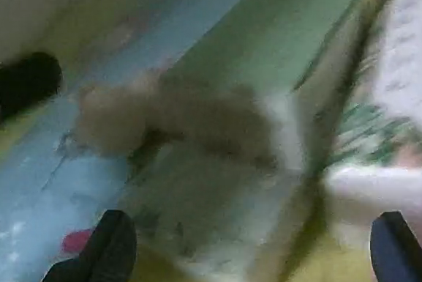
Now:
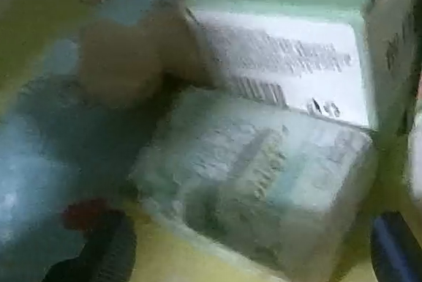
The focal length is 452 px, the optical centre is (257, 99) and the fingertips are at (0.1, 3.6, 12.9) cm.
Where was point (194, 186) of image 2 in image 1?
[169, 216]
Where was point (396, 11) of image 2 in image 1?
[325, 86]
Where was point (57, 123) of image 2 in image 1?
[57, 167]
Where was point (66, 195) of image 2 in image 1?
[64, 225]
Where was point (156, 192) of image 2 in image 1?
[139, 220]
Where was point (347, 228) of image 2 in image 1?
[286, 252]
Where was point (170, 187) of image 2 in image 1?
[150, 217]
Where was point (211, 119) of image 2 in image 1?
[183, 166]
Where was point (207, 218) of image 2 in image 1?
[178, 241]
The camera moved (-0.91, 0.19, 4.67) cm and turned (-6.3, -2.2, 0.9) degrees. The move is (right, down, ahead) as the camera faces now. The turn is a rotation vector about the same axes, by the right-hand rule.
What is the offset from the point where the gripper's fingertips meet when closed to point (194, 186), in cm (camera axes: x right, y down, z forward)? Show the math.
Same point in image 1: (169, 216)
Lens distortion: too large to triangulate
Depth by eye ≈ 13.9 cm
Right of the camera = (x - centre x) * depth / focal length = (194 - 257) * 13.9 / 452 = -1.9 cm
Down from the camera = (y - centre y) * depth / focal length = (186 - 99) * 13.9 / 452 = 2.7 cm
From the fingertips = (right, down, depth) - fingertips = (-1.9, 2.7, 13.9) - (0.1, 3.6, 12.9) = (-2.0, -0.9, 1.0) cm
Between the fingers? maybe
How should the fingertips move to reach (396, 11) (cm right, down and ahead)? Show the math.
Same point in image 1: (325, 86)
Lens distortion: too large to triangulate
Depth by eye ≈ 13.2 cm
Right of the camera ≈ 4.3 cm
Down from the camera ≈ -2.7 cm
From the fingertips = (right, down, depth) - fingertips = (4.3, -2.7, 13.2) - (0.1, 3.6, 12.9) = (4.2, -6.3, 0.3) cm
Between the fingers? no
